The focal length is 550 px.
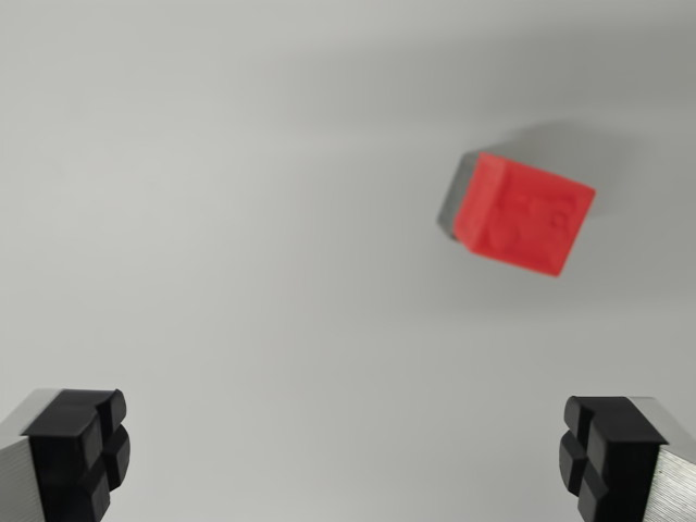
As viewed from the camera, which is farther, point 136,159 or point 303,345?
point 303,345

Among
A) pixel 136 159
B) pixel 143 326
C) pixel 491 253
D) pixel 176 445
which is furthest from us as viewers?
pixel 176 445

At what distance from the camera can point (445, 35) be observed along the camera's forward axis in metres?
0.383

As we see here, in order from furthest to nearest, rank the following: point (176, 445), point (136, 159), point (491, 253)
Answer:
point (176, 445)
point (136, 159)
point (491, 253)

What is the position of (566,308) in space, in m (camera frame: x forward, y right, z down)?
(0.439, 0.166, 0.036)

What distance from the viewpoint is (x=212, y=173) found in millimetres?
406

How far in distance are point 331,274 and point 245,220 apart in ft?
0.254

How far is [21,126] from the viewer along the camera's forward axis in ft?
1.295

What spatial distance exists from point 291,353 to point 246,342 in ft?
0.124

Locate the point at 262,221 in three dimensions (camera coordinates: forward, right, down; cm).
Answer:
(41.6, -7.1, -3.1)

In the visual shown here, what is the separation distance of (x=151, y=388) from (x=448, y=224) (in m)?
0.273

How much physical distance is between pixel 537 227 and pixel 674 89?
181mm

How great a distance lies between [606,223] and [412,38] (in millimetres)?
200

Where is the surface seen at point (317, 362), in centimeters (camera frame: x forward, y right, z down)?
(44.9, -3.3, 8.1)

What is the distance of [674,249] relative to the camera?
0.428m

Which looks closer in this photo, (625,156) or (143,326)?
(625,156)

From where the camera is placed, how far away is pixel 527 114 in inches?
15.69

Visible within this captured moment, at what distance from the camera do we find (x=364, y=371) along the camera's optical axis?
0.451 metres

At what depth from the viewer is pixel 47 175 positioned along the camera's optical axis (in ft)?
1.326

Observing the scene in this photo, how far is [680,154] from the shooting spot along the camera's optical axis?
1.340 feet

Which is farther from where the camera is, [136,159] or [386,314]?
[386,314]

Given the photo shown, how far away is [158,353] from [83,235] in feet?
0.354

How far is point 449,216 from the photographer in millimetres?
394
